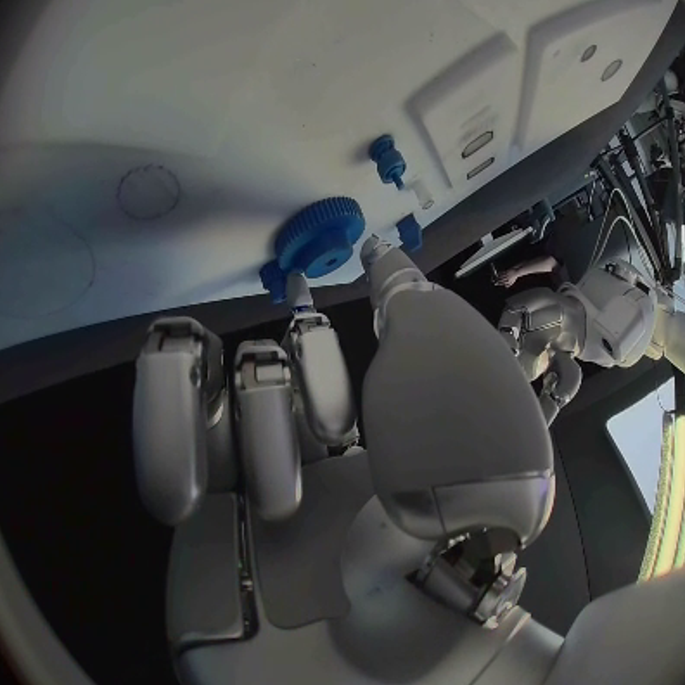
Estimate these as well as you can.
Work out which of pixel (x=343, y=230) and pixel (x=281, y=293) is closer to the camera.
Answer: Pixel (x=343, y=230)
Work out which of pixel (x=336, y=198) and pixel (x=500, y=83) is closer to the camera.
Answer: Pixel (x=500, y=83)
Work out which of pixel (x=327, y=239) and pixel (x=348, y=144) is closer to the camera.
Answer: Pixel (x=348, y=144)
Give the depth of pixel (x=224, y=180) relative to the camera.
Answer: Approximately 7.4 cm
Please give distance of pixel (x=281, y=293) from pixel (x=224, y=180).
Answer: Approximately 8.6 cm
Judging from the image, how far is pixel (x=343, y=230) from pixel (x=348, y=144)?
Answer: Approximately 4.7 cm
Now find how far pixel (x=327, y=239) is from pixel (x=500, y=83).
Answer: Approximately 11.2 cm
